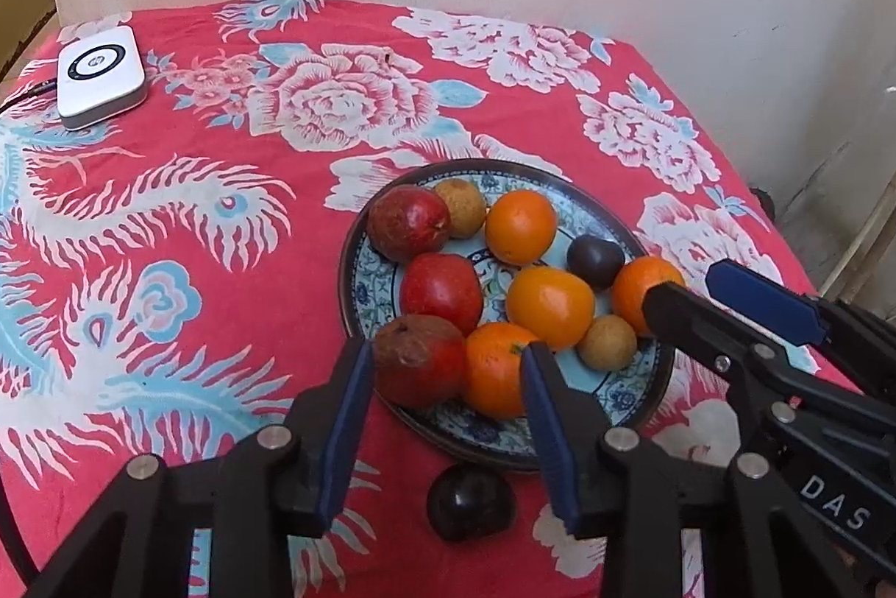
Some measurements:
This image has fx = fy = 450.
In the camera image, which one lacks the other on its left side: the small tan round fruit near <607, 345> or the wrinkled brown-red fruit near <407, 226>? The wrinkled brown-red fruit.
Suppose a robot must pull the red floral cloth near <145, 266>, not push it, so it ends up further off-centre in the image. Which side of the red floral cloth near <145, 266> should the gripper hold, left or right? Left.
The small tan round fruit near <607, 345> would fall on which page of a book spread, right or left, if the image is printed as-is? Right.
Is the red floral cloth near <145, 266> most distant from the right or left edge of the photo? Right.
